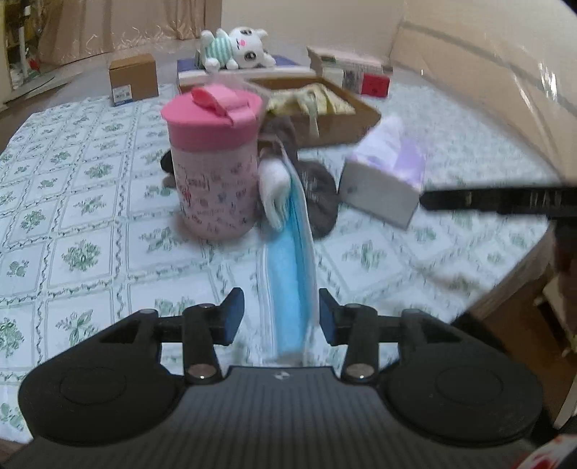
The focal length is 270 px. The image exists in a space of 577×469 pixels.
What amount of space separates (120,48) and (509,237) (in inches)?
92.62

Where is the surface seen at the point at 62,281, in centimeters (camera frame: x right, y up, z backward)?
(-22.4, -5.5, -20.4)

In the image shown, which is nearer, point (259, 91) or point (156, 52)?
point (259, 91)

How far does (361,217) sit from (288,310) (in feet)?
0.528

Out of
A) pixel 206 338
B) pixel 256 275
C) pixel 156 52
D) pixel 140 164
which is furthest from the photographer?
pixel 156 52

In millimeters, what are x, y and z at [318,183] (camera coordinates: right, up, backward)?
(44, 53, -313)

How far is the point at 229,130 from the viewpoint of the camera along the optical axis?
0.194 metres

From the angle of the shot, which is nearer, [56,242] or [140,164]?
[56,242]

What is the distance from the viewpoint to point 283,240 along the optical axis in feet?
0.863

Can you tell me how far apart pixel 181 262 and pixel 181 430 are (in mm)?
221

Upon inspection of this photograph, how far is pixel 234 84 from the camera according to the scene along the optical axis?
23.9cm

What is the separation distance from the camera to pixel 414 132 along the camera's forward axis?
0.542 meters

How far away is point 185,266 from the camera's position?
245 millimetres

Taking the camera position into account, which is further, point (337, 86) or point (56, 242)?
point (337, 86)

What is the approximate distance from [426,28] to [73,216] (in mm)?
1983

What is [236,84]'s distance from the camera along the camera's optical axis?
0.239 m

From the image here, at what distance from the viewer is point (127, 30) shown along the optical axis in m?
1.336

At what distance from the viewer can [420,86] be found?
1.018m

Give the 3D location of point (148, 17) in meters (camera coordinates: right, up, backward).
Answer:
(-0.984, 1.564, -1.339)

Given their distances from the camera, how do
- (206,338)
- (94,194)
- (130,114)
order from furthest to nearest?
1. (130,114)
2. (94,194)
3. (206,338)

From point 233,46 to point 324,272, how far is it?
0.567 meters

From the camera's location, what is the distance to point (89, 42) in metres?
1.248

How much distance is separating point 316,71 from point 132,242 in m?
0.688
